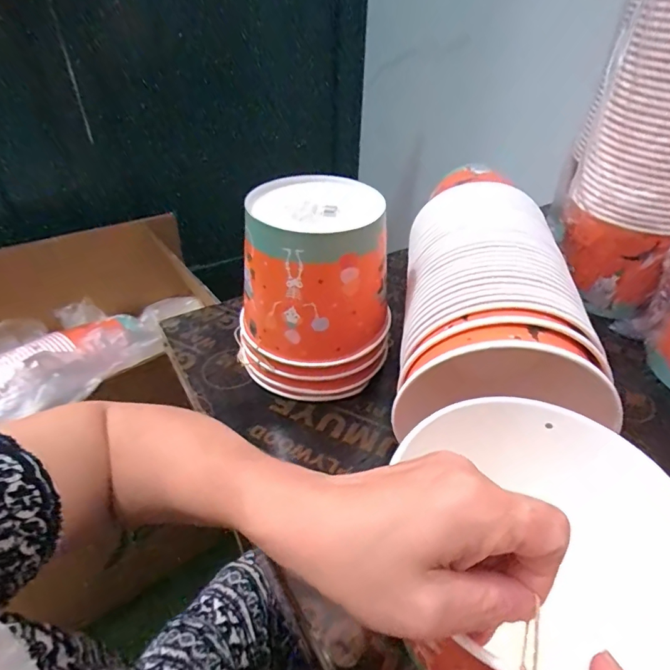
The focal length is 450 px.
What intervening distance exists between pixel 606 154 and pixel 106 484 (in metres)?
0.599

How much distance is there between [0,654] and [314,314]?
0.974ft

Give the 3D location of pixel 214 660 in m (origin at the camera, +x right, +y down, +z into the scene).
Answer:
(-0.137, 0.371, 0.512)

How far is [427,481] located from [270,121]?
33.35 inches

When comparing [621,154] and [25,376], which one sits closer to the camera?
[621,154]

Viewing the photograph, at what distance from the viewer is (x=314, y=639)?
313 mm

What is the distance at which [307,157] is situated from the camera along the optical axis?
3.537 feet

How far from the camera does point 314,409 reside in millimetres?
471

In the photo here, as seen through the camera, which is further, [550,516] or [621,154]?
[621,154]

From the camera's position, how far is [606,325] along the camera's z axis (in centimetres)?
59.7

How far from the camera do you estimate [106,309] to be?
1.325m

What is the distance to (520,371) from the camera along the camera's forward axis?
19.13 inches

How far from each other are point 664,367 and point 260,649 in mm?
586

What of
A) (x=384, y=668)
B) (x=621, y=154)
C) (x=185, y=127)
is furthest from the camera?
(x=185, y=127)

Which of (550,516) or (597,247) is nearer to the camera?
(550,516)

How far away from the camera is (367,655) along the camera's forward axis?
0.308 metres

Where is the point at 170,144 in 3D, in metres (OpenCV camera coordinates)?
(-0.276, -0.318, 0.753)

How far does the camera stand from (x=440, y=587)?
0.170m

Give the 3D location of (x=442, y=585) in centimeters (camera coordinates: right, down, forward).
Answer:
(4.1, 9.5, 17.1)

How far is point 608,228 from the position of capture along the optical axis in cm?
55.1

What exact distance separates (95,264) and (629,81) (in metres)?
1.172

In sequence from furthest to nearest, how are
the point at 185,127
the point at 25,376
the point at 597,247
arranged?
the point at 185,127 > the point at 25,376 > the point at 597,247

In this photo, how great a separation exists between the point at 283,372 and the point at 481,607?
313 mm
